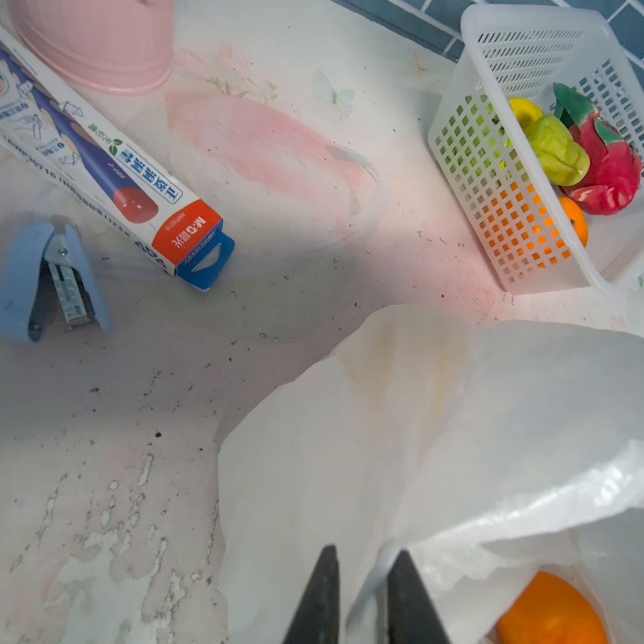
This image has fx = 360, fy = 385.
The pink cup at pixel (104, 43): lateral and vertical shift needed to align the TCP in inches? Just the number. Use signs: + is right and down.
[-6.1, -5.6]
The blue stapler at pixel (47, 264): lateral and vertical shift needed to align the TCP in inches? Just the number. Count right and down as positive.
[-6.9, -1.4]
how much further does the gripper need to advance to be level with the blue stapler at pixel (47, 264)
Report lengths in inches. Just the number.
5.3
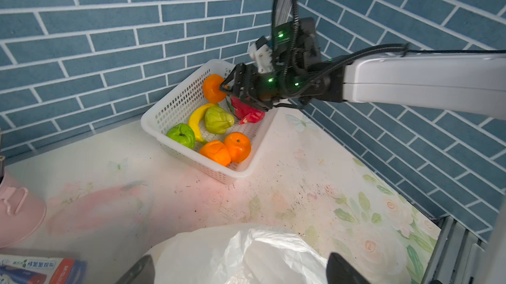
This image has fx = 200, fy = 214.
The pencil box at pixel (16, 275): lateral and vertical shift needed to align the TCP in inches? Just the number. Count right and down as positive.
[-13.8, 8.8]
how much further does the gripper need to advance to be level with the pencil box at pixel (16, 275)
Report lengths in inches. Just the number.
5.1
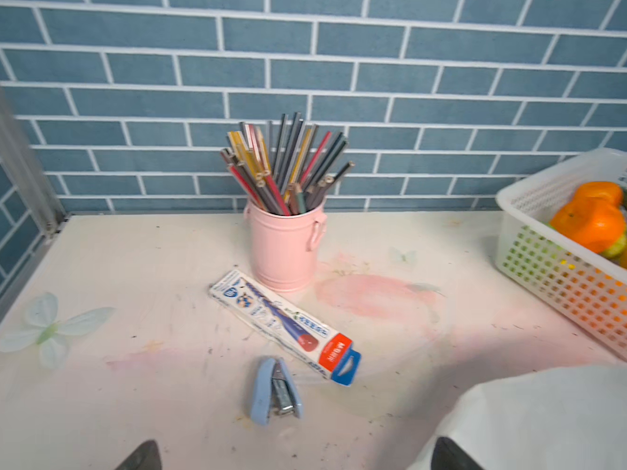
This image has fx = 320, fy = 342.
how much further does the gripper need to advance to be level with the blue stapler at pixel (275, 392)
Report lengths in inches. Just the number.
6.4
